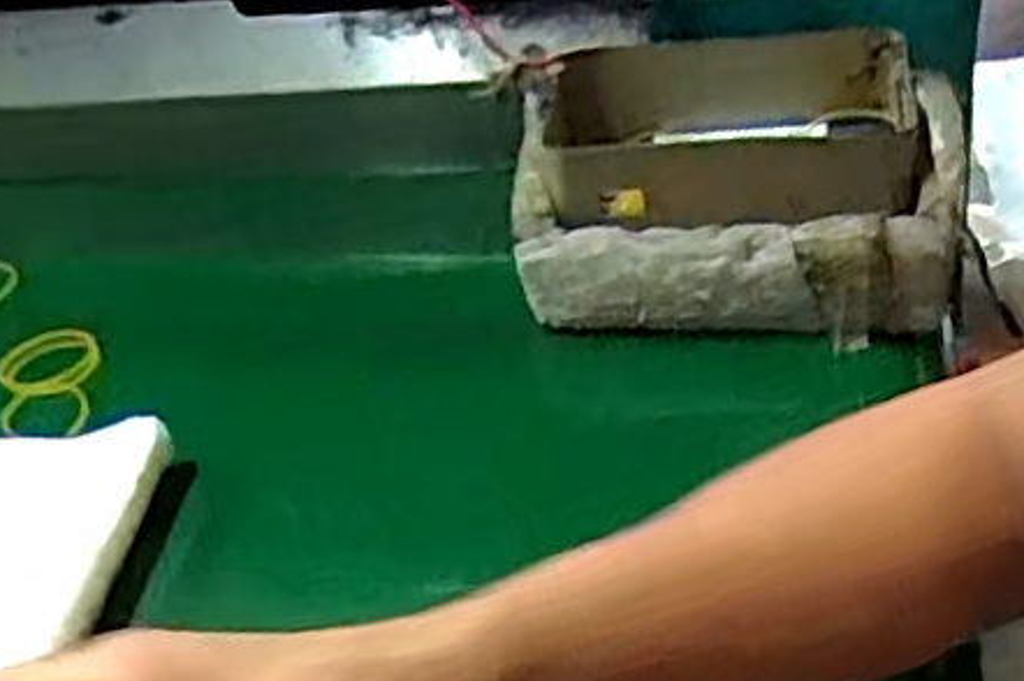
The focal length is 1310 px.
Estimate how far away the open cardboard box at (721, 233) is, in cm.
62.3
